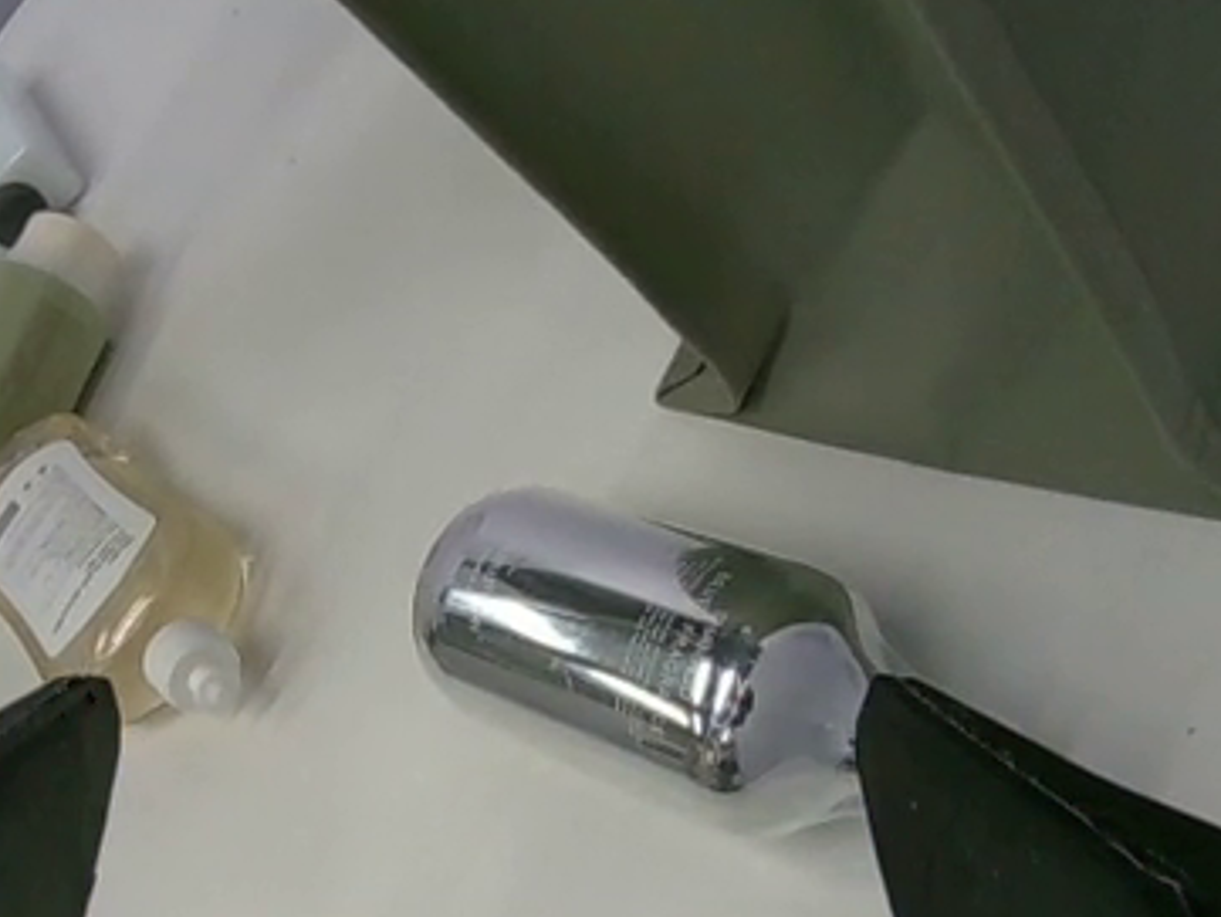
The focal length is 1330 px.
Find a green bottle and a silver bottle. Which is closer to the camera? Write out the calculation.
Green bottle: pixel (5, 370), depth ≈ 60.9 cm
Silver bottle: pixel (637, 641), depth ≈ 34.1 cm
Comparison: 34.1 < 60.9
Answer: silver bottle
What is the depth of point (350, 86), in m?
0.66
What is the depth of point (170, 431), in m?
0.61
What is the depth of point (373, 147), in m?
0.62
